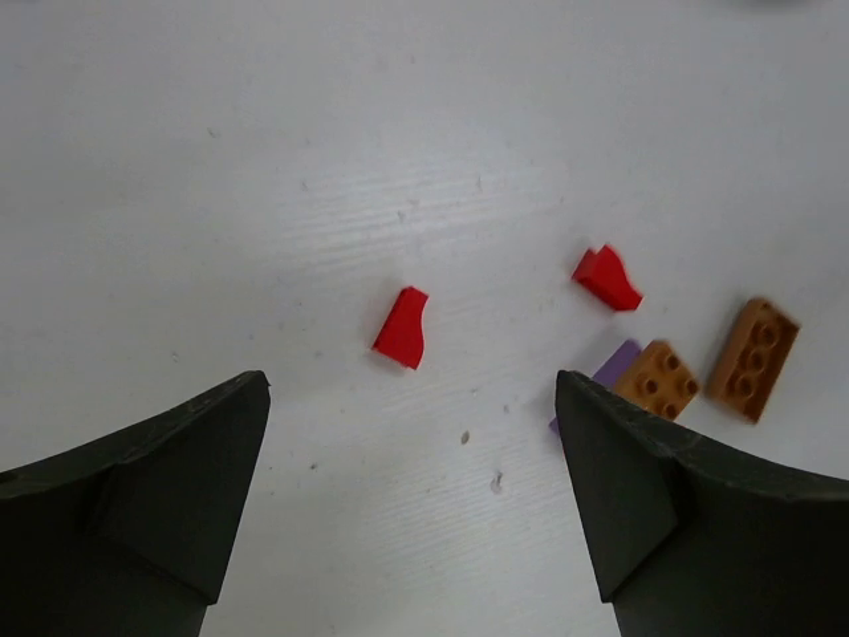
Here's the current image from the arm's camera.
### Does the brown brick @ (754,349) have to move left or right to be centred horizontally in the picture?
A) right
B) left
B) left

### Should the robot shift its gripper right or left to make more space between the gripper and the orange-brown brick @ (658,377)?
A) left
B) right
A) left

